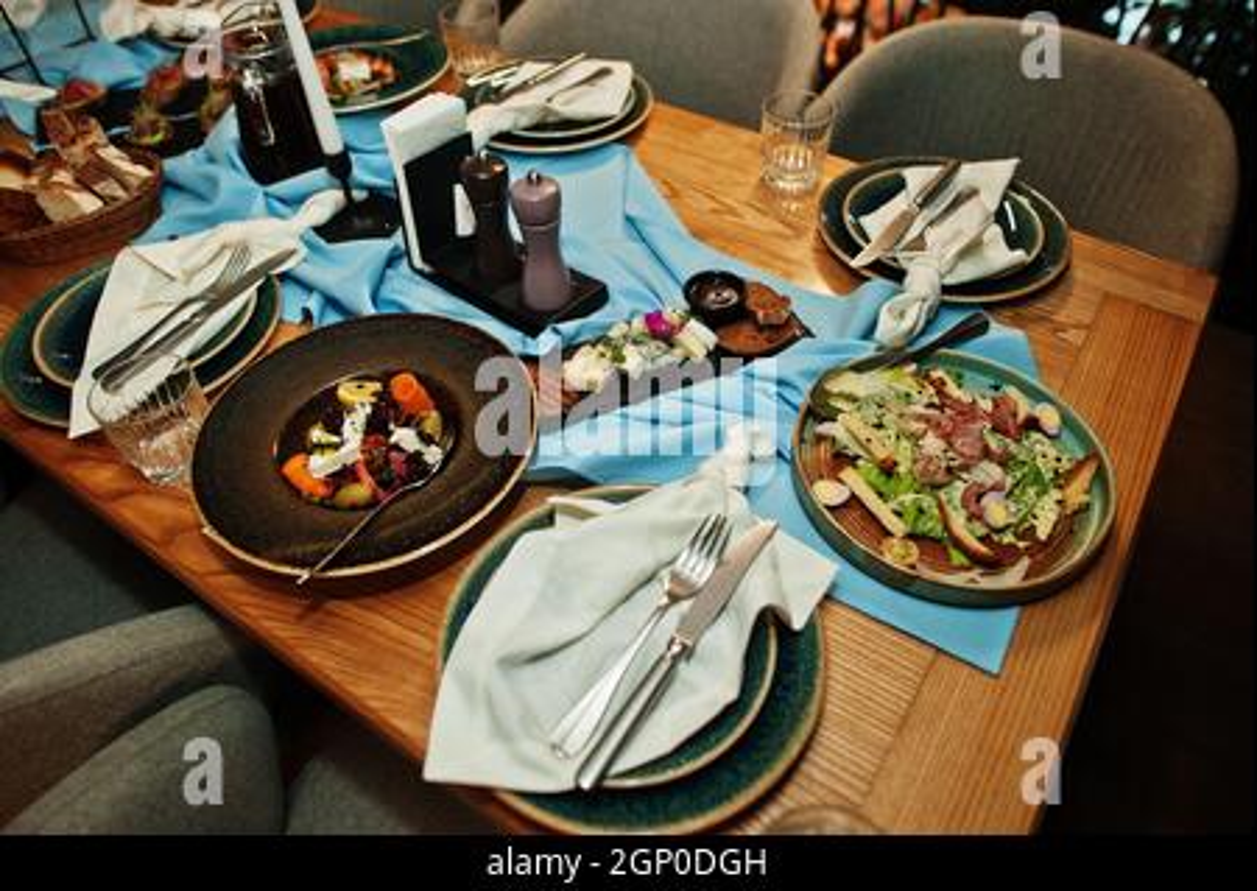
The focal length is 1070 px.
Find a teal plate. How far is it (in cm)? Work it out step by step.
Position in the image: (677, 775)
Opposite edges: (445, 627), (783, 772)
Span in pixels = √((783 − 445)² + (772 − 627)²) = 368 px
Physical span ≈ 24.3 cm
Distance from the camera = focal length × physical span / span in pixels = 1070 × 24.3 / 368 = 70.7 cm
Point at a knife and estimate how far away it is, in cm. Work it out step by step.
Position in the image: (674, 652)
Opposite edges: (579, 786), (766, 523)
Span in pixels = √((766 − 579)² + (786 − 523)²) = 323 px
Physical span ≈ 22.7 cm
Distance from the camera = focal length × physical span / span in pixels = 1070 × 22.7 / 323 = 75.2 cm
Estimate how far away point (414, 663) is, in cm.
78.7
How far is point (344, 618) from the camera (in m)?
0.82
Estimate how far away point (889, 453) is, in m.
0.87
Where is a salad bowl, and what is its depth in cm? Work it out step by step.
Position in the image: (934, 512)
Opposite edges: (794, 479), (1113, 509)
Span in pixels = √((1113 − 794)² + (509 − 479)²) = 320 px
Physical span ≈ 25.1 cm
Distance from the camera = focal length × physical span / span in pixels = 1070 × 25.1 / 320 = 83.9 cm
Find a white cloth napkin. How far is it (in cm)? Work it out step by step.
Position in the image: (593, 627)
Opposite edges: (425, 761), (780, 532)
Span in pixels = √((780 − 425)² + (761 − 532)²) = 422 px
Physical span ≈ 30.1 cm
Distance from the camera = focal length × physical span / span in pixels = 1070 × 30.1 / 422 = 76.3 cm
